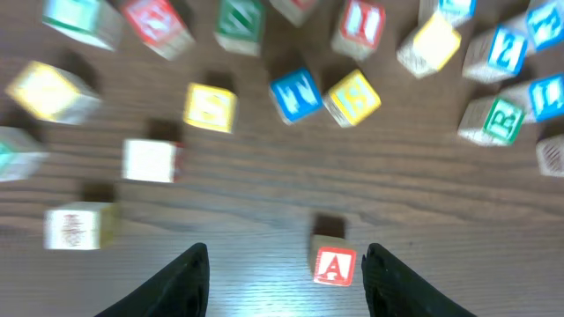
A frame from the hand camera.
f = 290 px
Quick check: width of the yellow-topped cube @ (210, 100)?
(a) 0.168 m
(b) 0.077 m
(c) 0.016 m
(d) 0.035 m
(d) 0.035 m
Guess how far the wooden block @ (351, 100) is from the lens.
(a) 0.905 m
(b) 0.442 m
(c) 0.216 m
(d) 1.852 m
(c) 0.216 m
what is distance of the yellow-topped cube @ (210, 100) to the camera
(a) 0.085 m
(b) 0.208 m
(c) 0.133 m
(b) 0.208 m
